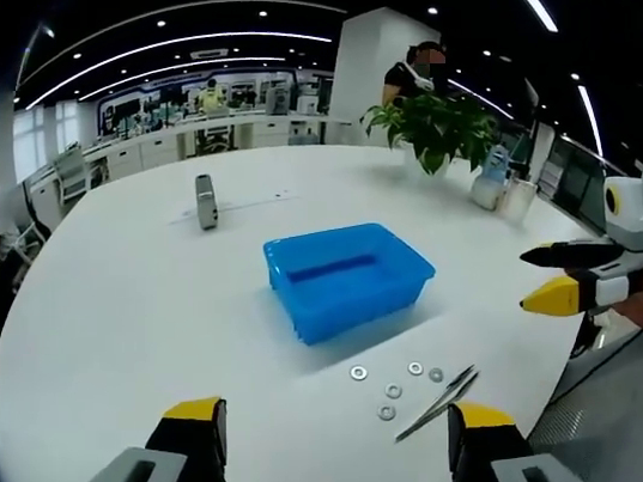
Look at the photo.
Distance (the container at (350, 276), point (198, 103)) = 503.9 cm
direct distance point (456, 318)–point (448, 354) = 6.2 cm
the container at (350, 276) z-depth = 32.2 cm
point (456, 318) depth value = 27.1 cm
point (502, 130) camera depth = 378.5 cm
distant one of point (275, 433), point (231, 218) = point (231, 218)
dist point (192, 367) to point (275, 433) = 10.3 cm
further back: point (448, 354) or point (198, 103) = point (198, 103)
